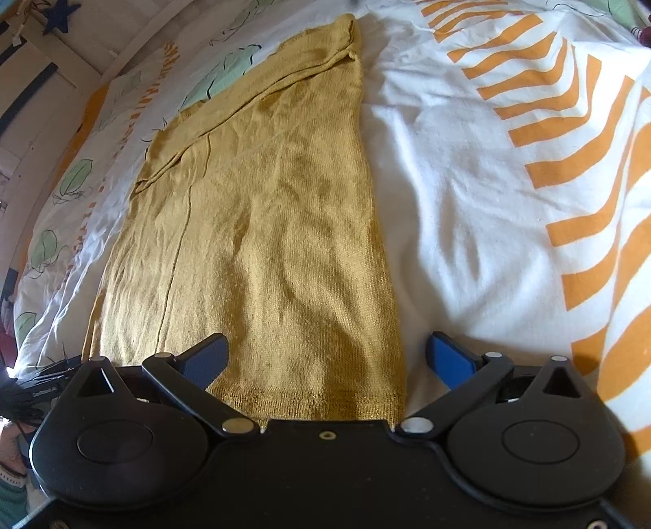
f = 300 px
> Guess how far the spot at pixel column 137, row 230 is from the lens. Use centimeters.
~34.5 cm.
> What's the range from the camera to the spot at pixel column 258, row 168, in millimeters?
~237 mm.
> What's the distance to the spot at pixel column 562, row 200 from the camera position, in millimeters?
~115 mm.
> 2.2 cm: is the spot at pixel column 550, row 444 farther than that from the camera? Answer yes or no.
Yes.
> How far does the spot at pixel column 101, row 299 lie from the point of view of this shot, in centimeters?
~32.6 cm.
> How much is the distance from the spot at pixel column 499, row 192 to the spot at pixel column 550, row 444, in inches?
~4.9 in.
